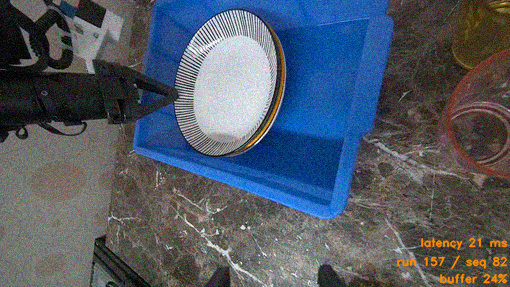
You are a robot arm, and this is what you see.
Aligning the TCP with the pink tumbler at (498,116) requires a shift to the right.
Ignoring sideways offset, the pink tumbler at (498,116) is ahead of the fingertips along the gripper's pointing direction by 5.0 inches.
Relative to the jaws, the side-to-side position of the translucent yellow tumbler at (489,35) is 6.6 inches to the right.
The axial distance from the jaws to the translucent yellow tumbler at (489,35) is 4.4 inches.
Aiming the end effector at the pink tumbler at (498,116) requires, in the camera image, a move up.
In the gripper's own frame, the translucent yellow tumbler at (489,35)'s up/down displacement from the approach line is 4.2 inches up.
